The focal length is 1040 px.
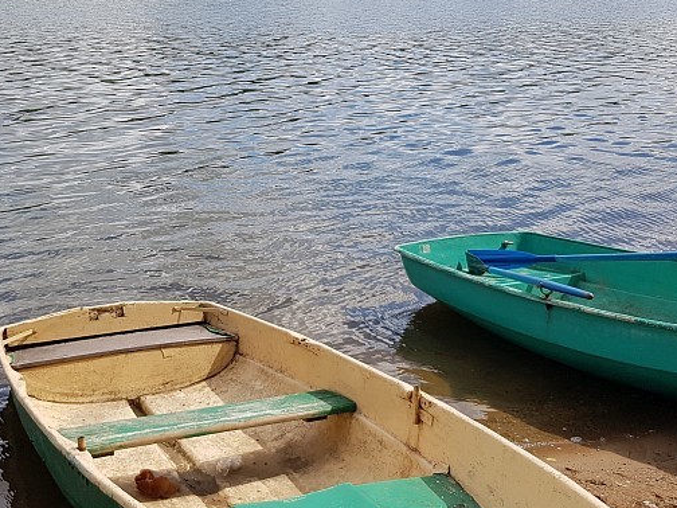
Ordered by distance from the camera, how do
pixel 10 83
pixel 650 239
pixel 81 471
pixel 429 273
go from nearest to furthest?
pixel 81 471 → pixel 429 273 → pixel 650 239 → pixel 10 83

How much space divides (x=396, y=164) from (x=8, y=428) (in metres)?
12.5

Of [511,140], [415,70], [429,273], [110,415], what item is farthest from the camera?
[415,70]

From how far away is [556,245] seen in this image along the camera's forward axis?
39.5 feet

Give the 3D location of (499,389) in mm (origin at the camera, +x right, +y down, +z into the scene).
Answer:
(1568, 1336, 10505)

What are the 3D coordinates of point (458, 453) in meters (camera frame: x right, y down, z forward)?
(0.74, 1.25, 6.61)

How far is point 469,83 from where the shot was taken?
103 feet

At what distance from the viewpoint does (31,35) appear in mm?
41558

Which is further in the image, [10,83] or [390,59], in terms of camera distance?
[390,59]

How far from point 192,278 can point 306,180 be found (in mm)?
5817

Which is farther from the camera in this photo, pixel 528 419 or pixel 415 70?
pixel 415 70

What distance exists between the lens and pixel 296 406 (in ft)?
25.0

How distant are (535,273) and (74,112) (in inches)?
626

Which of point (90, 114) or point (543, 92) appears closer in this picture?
point (90, 114)

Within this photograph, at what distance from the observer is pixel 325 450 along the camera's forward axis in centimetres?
766

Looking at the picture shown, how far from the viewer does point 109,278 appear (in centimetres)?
1331

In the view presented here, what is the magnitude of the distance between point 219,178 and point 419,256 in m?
7.68

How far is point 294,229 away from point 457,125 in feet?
32.7

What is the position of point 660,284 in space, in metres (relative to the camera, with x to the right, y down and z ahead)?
(3.24, 0.31, 11.01)

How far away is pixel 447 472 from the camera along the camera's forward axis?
21.9 feet

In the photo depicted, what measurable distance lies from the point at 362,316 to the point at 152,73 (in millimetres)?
21032

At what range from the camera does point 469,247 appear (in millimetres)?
12269

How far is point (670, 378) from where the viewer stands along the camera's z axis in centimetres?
932
